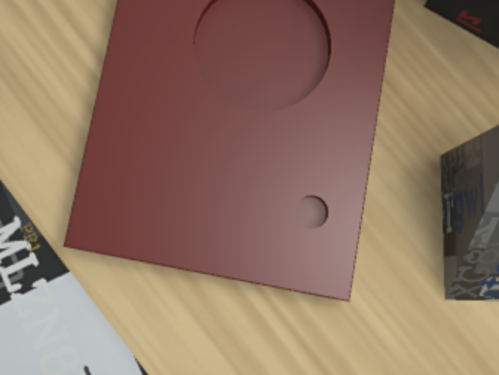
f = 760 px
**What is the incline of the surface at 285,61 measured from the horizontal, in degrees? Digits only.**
0

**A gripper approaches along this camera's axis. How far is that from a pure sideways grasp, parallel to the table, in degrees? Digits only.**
82

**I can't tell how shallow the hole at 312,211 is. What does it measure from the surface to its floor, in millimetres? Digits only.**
5

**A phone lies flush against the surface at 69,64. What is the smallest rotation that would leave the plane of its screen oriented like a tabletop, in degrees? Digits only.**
0

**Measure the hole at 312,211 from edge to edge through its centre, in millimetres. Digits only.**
12

